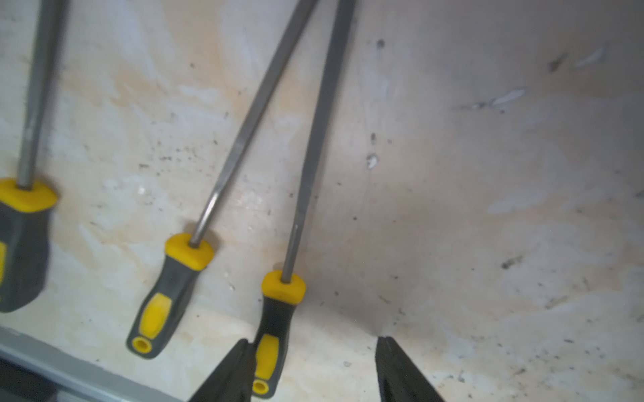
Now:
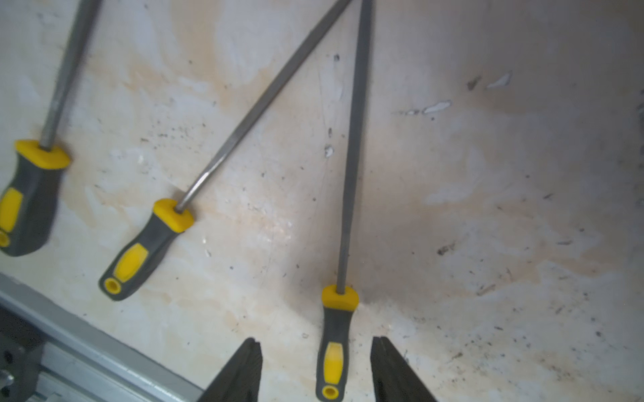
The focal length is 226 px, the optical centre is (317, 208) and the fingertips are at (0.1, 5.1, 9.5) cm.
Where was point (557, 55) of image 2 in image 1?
out of view
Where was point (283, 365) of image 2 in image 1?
[323, 394]
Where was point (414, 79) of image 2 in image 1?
[482, 64]
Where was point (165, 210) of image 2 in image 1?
[180, 248]
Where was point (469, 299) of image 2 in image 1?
[536, 313]
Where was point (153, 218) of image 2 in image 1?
[168, 260]
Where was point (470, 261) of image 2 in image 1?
[540, 273]
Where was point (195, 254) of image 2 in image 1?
[216, 288]
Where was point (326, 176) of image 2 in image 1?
[368, 190]
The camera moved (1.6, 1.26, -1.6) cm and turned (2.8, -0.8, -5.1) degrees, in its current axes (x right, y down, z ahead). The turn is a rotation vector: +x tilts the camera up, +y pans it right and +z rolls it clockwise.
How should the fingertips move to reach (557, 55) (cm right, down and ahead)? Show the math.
Match in image 1: out of view, so can't triangulate
Estimated depth ≈ 7.5 cm
Right of the camera ≈ 8.0 cm
Down from the camera ≈ -4.8 cm
Offset = (right, down, depth) - fingertips = (8.0, -4.8, 7.5) - (0.1, 5.1, 9.5) = (7.9, -9.9, -2.0) cm
Would closing now pinch that exact spot? no
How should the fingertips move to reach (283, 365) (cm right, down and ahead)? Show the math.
Match in image 1: (323, 394)
Lens distortion: small
Corrected for the turn = (323, 394) rotated by (-2.8, 0.8, 5.1) degrees = (309, 413)
Parallax in y = 413 - 365 = 48 px
Pixels from centre = 413 - 208 = 205 px
Depth = (focal length * move down - pixels from centre * move ahead) / parallax = (226 * 1.26 - 205 * (-1.6)) / 48 = (284.76 - (-328)) / 48 = 612.76 / 48 = 12.8 cm
Right of the camera ≈ -2.0 cm
Down from the camera ≈ 8.3 cm
Offset = (right, down, depth) - fingertips = (-2.0, 8.3, 12.8) - (0.1, 5.1, 9.5) = (-2.1, 3.2, 3.3) cm
Would closing now pinch that exact spot? no
